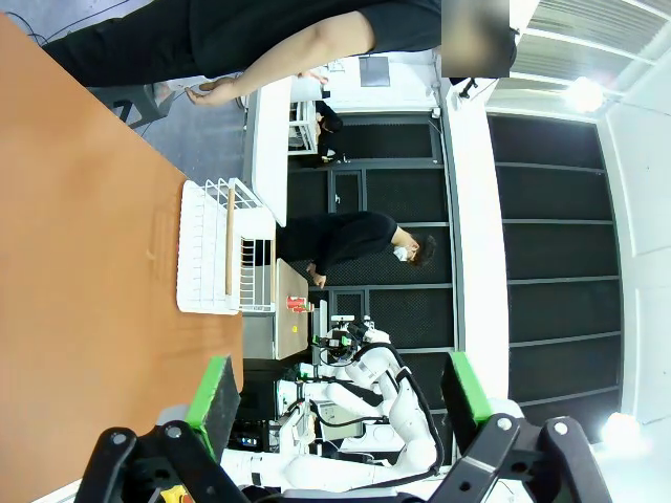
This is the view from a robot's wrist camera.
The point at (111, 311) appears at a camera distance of 550 millimeters.
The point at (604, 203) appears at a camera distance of 4809 millimeters.
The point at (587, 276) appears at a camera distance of 4710 millimeters.
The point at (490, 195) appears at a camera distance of 5012 millimeters.
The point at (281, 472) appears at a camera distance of 862 millimeters.
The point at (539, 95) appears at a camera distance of 4695 millimeters.
